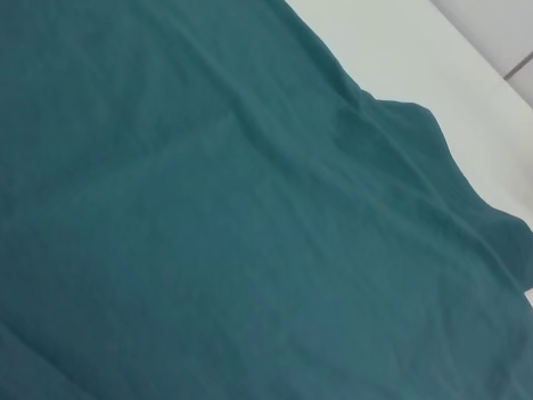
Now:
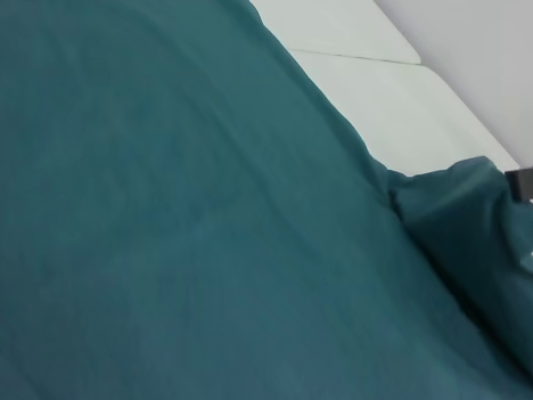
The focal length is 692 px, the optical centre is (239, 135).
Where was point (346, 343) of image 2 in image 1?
[321, 255]
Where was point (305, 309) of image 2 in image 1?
[279, 224]
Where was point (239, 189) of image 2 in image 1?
[208, 111]
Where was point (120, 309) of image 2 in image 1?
[88, 235]
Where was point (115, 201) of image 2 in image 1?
[77, 128]
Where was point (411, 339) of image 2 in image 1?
[386, 246]
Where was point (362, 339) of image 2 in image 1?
[337, 249]
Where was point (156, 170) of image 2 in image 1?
[119, 95]
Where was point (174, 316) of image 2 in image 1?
[145, 239]
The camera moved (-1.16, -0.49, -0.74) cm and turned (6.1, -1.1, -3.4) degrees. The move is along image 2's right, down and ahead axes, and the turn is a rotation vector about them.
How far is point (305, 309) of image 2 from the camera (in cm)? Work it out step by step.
Match in image 1: (279, 224)
Lens distortion: small
Without the rotation = (279, 224) rotated by (-6.1, 1.1, 3.4) degrees = (286, 303)
Parallax in x = 286 − 305 = -19 px
Pixels from centre = 286 − 239 = 47 px
Depth = (focal length × move right − pixels from centre × move ahead) / parallax = (692 × (-1.16) − 47 × (-0.74)) / (-19) = (-802.72 − (-34.78)) / (-19) = -767.94 / (-19) = 40.4 cm
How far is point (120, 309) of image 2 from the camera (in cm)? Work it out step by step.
Match in image 1: (88, 235)
Lens distortion: small
Without the rotation = (88, 235) rotated by (-6.1, 1.1, 3.4) degrees = (91, 302)
Parallax in x = 91 − 120 = -29 px
Pixels from centre = 91 − 239 = -148 px
Depth = (focal length × move right − pixels from centre × move ahead) / parallax = (692 × (-1.16) − (-148) × (-0.74)) / (-29) = (-802.72 − 109.52) / (-29) = -912.24 / (-29) = 31.5 cm
